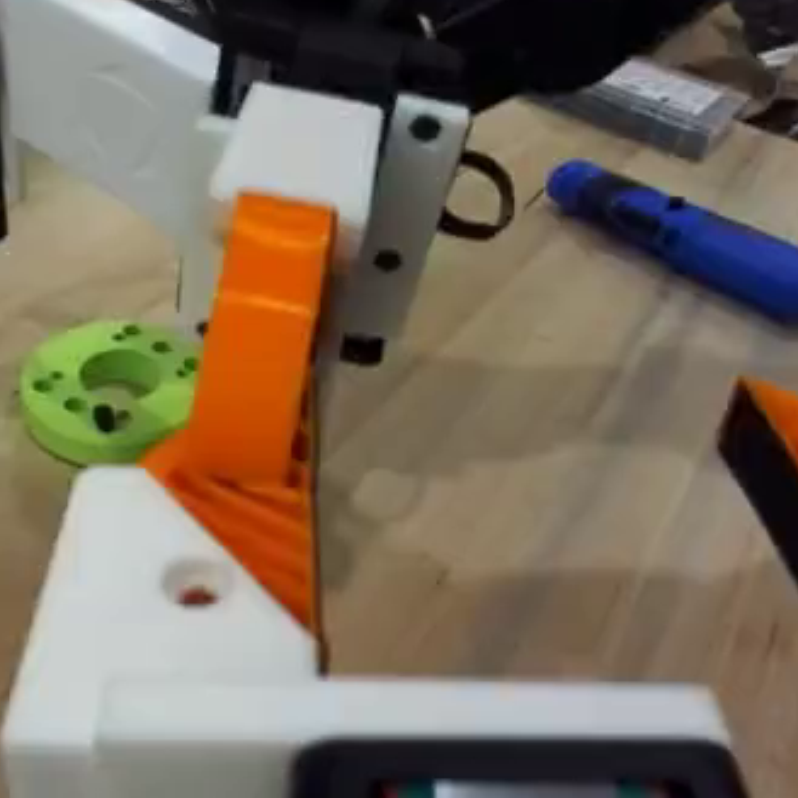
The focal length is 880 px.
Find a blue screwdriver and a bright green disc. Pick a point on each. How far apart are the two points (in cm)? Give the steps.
Blue screwdriver: at (716, 251), depth: about 57.3 cm
Bright green disc: at (107, 382), depth: about 42.7 cm
Gap in the image plane: about 37.0 cm
Depth gap = 57.3 - 42.7 = 14.6 cm
Straight-line distance = sqrt(gap in the image plane^2 + depth gap^2) = sqrt(37.0^2 + 14.6^2) = 39.8 cm
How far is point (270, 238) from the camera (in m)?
0.147
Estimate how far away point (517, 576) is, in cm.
37.4
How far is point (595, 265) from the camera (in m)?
0.600
